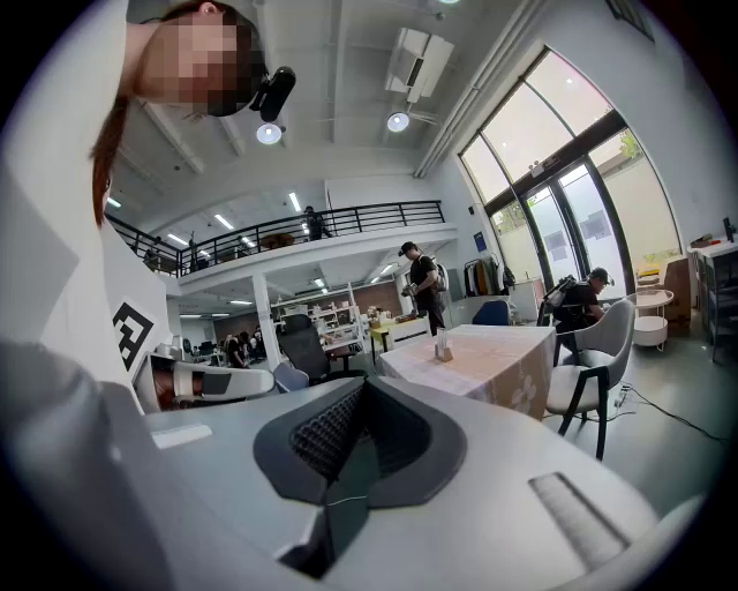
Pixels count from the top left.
Say the depth of the point at [487, 371].
A: 1.81 metres
B: 0.27 metres
C: 0.51 metres
D: 0.96 metres
Answer:
C
How far away from the viewer does the point at [363, 194] sit?
A: 4.67 metres
B: 9.54 metres
Answer:
A
Distance of the point at [321, 230] from the lens?
A: 2.83 metres
B: 6.49 metres
C: 4.29 metres
D: 9.82 metres
Answer:
C
how far is the point at [427, 324] from the point at [215, 215] in real life
A: 7.69 metres
B: 12.09 metres
Answer:
A
Is the point at [427, 324] less than 0.8 metres from the camera?
A: Yes
B: No
Answer:
B
